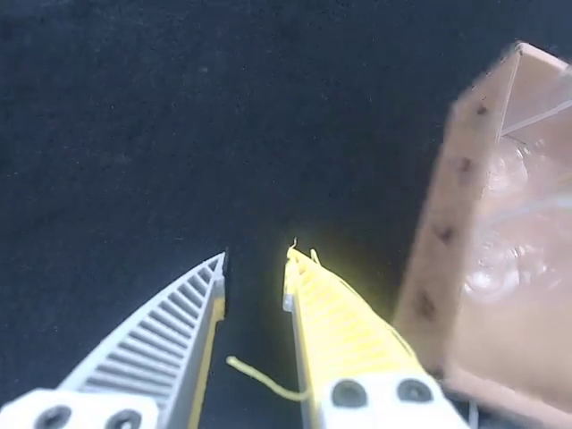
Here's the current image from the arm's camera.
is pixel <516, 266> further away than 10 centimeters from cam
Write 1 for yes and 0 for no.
1

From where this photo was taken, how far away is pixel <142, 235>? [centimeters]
17.8 centimeters, roughly.

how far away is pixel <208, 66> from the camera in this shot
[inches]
Maybe 8.3 inches.

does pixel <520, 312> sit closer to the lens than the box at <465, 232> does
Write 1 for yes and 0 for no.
0

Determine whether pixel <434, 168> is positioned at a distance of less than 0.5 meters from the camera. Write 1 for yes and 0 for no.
1

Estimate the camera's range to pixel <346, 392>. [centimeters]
Depth: 7.8 centimeters.

